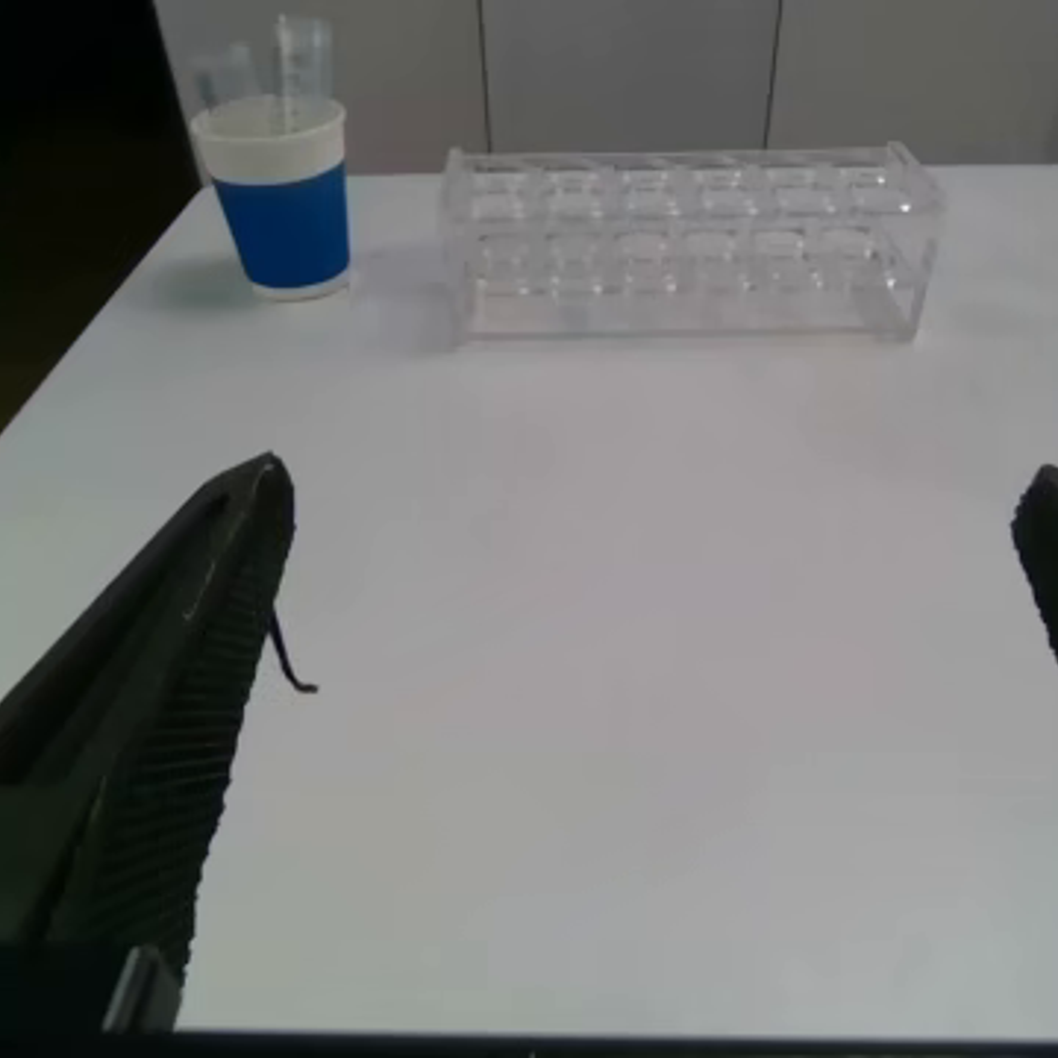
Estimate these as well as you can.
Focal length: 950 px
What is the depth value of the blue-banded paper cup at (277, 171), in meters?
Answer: 0.477m
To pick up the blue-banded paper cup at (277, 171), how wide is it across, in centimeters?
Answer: 6.3cm
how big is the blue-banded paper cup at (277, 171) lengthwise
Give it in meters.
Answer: 0.102m
